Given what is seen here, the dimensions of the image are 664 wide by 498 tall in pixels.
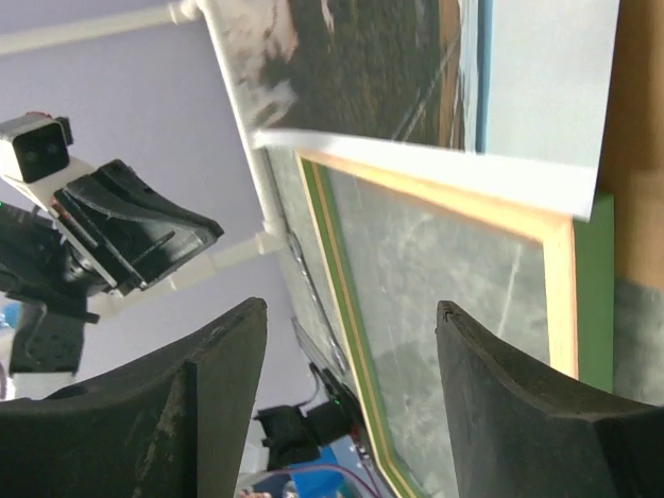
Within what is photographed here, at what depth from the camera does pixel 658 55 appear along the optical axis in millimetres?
126

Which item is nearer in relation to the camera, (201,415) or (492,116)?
(201,415)

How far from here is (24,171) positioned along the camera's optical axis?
0.37 m

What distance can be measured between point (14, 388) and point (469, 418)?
1.628 feet

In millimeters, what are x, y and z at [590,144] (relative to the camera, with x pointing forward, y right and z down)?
(139, 82, -33)

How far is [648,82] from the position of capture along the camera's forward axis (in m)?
0.13

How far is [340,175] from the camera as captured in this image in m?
0.42

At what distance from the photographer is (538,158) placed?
0.524 feet

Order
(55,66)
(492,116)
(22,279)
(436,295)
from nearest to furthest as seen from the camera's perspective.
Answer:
(492,116) → (436,295) → (22,279) → (55,66)

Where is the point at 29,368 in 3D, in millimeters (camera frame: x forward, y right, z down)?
(456, -286, 114)

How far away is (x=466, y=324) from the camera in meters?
0.12

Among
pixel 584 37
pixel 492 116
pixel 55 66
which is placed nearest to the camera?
pixel 584 37

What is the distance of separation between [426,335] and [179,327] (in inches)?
26.60

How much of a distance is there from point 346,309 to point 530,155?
36.2 centimetres

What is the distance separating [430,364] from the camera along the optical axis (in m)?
0.37

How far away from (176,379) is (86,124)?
0.83 m

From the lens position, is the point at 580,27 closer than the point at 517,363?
No

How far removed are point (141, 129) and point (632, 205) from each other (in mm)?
816

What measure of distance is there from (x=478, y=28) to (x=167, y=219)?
270 millimetres

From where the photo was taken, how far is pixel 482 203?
196mm

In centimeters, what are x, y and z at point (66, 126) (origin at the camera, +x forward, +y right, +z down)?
(39.1, -21.6, -10.0)

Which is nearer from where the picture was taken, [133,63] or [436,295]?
[436,295]

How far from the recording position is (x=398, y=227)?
13.55 inches
